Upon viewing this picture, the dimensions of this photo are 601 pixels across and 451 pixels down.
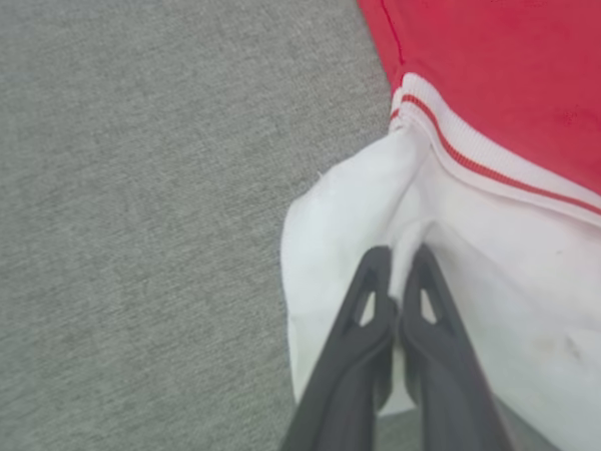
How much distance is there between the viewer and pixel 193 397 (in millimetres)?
141

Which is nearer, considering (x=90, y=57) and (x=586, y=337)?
(x=586, y=337)

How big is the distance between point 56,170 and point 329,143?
0.284ft

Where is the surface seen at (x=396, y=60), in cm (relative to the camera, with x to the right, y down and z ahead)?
(3.2, -5.7, 16.5)

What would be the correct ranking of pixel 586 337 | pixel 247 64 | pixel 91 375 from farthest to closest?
pixel 247 64
pixel 91 375
pixel 586 337

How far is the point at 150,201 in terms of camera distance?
0.539ft

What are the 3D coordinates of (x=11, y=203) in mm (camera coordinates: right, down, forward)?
(-88, -7, 172)

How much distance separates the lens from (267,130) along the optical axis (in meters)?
0.17

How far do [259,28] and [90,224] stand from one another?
0.09 meters

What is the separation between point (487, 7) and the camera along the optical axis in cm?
17.0

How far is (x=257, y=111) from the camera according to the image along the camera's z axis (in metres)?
0.17

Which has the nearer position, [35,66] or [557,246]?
[557,246]

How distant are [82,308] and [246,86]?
8.6 centimetres

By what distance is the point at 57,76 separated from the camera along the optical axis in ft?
0.63

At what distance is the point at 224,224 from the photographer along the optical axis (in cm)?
15.7

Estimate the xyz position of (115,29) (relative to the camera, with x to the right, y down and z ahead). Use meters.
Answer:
(-0.067, -0.072, 0.197)

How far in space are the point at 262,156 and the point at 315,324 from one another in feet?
0.20

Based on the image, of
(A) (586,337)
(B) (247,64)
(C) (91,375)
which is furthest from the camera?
(B) (247,64)

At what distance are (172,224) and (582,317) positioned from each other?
123 millimetres

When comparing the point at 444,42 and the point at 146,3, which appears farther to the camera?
the point at 146,3

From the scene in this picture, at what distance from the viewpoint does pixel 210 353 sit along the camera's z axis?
14.4 centimetres

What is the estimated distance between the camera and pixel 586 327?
0.384 ft

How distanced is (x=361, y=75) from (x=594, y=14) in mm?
90
